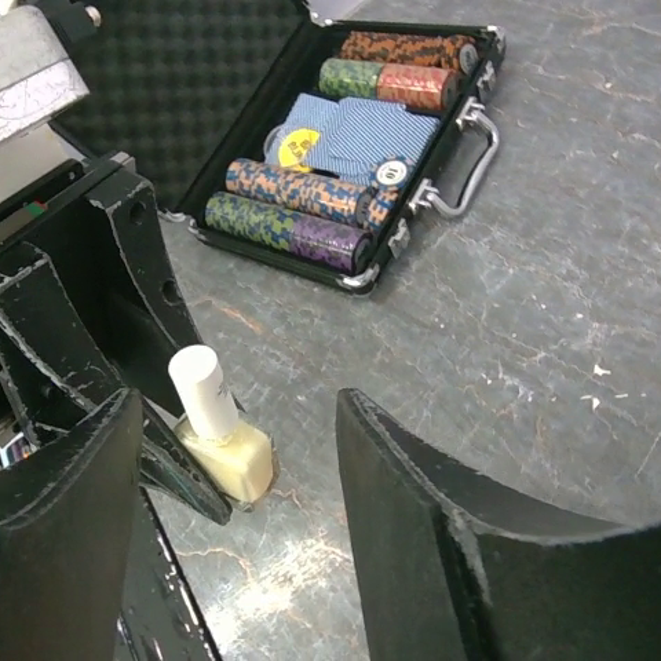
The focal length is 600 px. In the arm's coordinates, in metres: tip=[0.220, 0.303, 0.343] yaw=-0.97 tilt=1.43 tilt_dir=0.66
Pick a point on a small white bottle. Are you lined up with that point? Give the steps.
Small white bottle: pixel (230, 446)
Where the gripper would land if it went straight down: (421, 577)
Error right in the image: about -0.026 m
Error up in the image: about 0.008 m
Image right, in the arm's axes = (cos(yaw), sin(yaw)) = (cos(-0.97), sin(-0.97)) = (0.565, -0.825)
Image up, in the arm's axes = (-sin(yaw), cos(yaw)) = (0.825, 0.565)
Move = error right * image right + error up * image up = -0.026 * (0.565, -0.825) + 0.008 * (0.825, 0.565) = (-0.008, 0.026) m
Target = tip + move = (0.220, 0.303) + (-0.008, 0.026) = (0.212, 0.329) m
Length of the move = sqrt((-0.008)^2 + 0.026^2) = 0.027 m
Lined up (within 0.02 m)? 0.027 >= 0.02, so no
